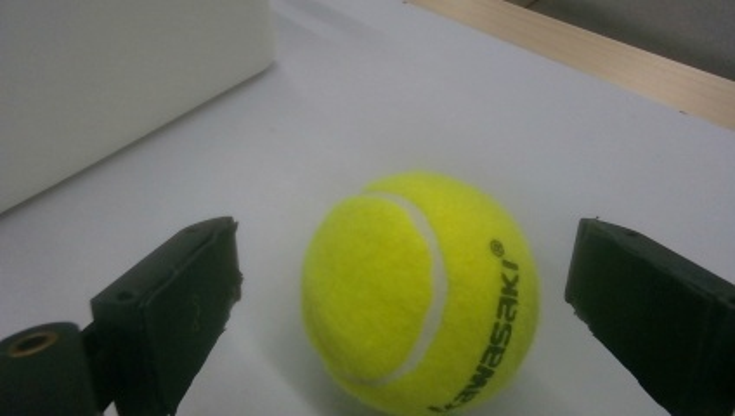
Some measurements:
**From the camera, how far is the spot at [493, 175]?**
18.2 centimetres

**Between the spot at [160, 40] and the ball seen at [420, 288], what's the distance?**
16.8 centimetres

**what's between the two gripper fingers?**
a tennis ball

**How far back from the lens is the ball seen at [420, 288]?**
8.2 centimetres

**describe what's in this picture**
A yellow-green tennis ball sits on a white surface between two dark gripper fingers, with a plain pale object at the upper left and a light wood-coloured strip at the upper right.

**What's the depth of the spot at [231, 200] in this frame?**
17.4 centimetres

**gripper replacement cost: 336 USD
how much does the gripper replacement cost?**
The gripper replacement costs 336 USD.

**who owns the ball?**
can't tell from the photo

